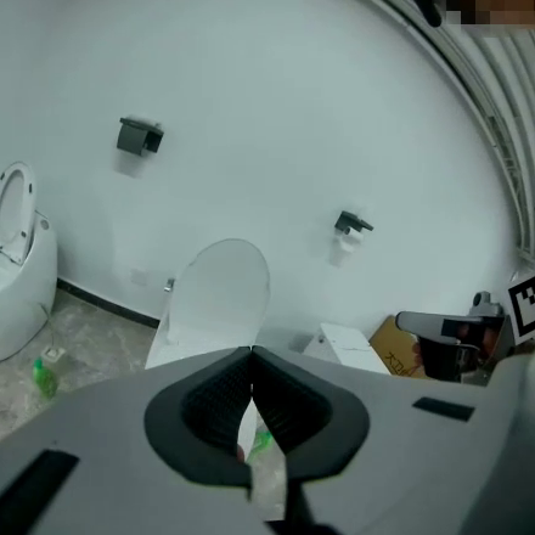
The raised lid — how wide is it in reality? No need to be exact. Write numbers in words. thirty-four centimetres
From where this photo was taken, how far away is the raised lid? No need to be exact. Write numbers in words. sixty-four centimetres
